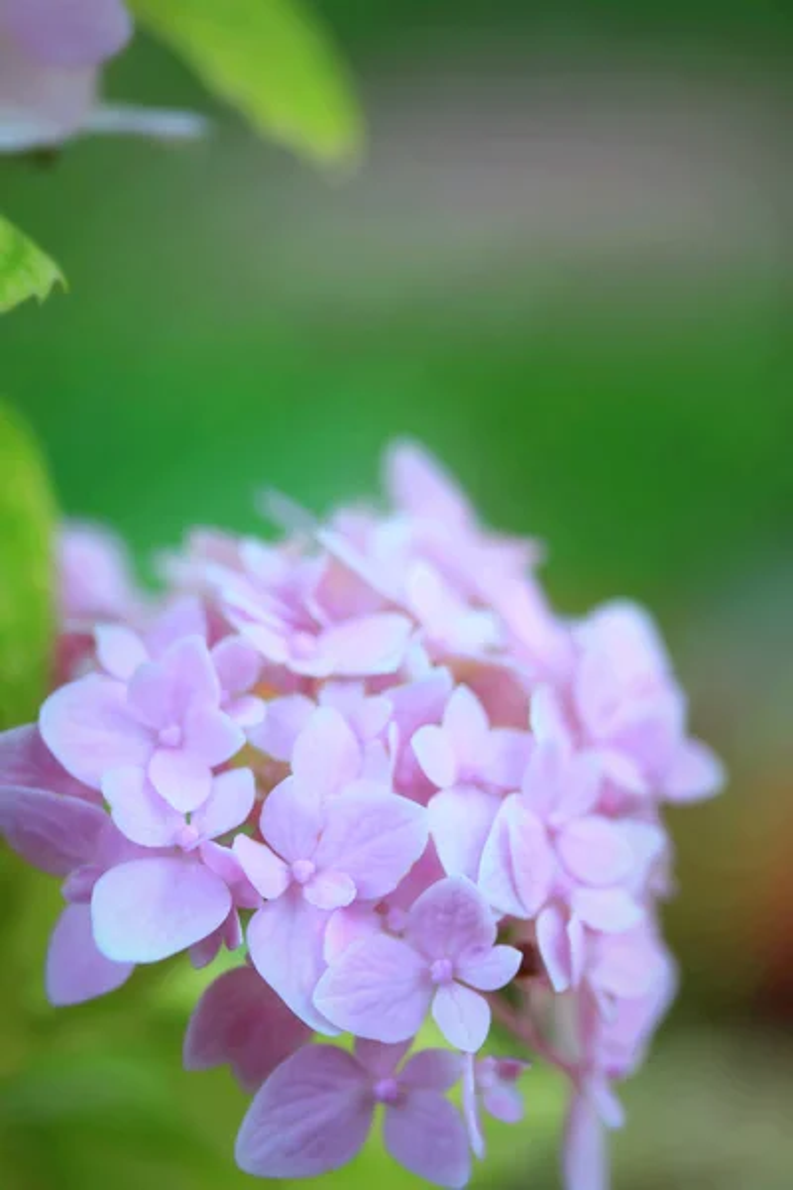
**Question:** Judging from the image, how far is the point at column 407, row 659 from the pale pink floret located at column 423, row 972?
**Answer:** 59 mm

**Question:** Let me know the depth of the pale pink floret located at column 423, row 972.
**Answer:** 294 mm

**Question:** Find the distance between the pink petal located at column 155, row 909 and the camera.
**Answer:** 287 mm

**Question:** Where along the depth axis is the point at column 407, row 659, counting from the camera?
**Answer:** 329 mm

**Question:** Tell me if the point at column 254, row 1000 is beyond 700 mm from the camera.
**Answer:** no

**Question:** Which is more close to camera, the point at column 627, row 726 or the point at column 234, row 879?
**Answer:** the point at column 234, row 879

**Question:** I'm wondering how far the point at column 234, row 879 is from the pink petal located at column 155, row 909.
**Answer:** 13 mm

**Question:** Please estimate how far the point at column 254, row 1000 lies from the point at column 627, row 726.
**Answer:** 89 mm

